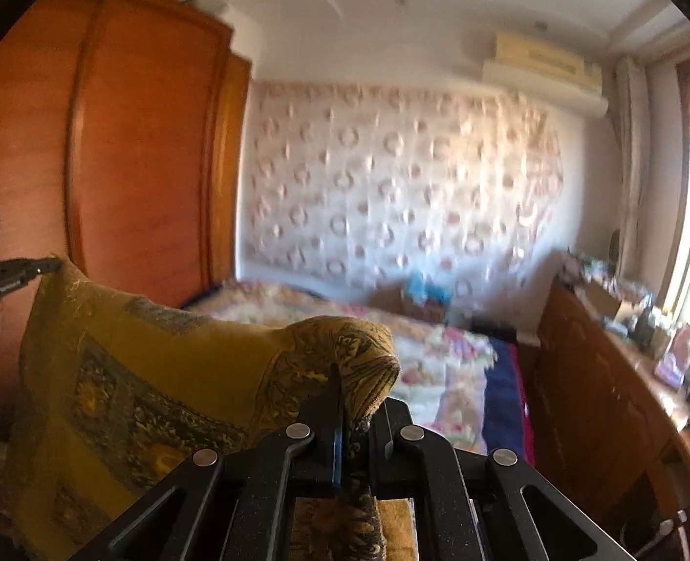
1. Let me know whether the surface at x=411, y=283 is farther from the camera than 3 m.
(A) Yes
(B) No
(B) No
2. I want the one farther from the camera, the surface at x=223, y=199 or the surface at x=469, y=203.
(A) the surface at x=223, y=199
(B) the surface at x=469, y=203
(A) the surface at x=223, y=199
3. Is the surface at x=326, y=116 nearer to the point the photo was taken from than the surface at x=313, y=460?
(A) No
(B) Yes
(A) No
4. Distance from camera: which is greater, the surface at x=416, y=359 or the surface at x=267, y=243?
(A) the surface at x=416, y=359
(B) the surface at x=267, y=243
(B) the surface at x=267, y=243
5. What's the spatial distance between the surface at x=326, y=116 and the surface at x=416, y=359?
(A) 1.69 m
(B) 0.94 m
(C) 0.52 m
(A) 1.69 m
